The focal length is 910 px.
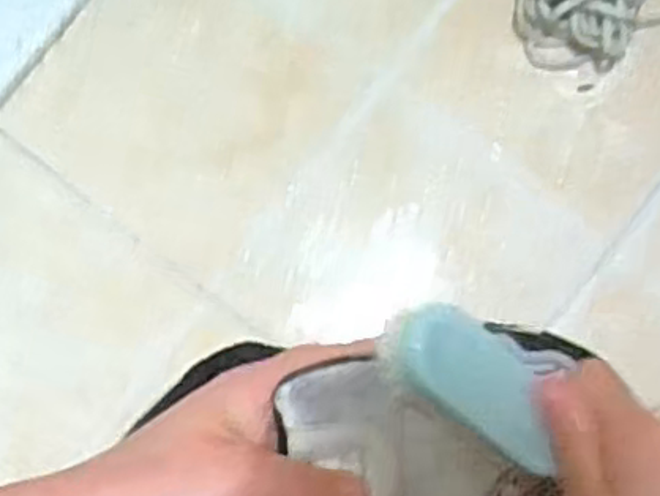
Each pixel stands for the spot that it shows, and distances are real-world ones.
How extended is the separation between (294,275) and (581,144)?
6.69 inches

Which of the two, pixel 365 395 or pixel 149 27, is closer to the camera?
pixel 365 395

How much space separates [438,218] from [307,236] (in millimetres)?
71

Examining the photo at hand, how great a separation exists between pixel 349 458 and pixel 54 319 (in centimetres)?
22.5

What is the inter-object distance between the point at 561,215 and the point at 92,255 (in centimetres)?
25.2

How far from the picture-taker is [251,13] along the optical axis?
1.672 feet

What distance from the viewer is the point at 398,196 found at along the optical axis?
19.39 inches

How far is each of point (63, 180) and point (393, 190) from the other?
6.93 inches

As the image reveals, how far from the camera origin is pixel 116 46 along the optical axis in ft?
1.669

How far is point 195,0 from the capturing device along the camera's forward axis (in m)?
0.512

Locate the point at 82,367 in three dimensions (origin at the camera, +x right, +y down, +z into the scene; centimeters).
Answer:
(-13.1, 6.4, 48.9)

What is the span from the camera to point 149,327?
0.491m

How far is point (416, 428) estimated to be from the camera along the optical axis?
343mm

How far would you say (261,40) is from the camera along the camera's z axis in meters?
0.507

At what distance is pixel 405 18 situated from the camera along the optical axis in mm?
504

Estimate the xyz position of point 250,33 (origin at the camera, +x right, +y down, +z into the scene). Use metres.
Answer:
(-0.042, -0.115, 0.507)

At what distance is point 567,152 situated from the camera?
19.23 inches

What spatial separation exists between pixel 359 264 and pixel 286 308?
4.5 centimetres

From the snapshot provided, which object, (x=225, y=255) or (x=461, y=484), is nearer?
(x=461, y=484)

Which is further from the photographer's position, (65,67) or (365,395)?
(65,67)

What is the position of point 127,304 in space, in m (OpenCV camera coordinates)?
(-0.108, 0.031, 0.492)
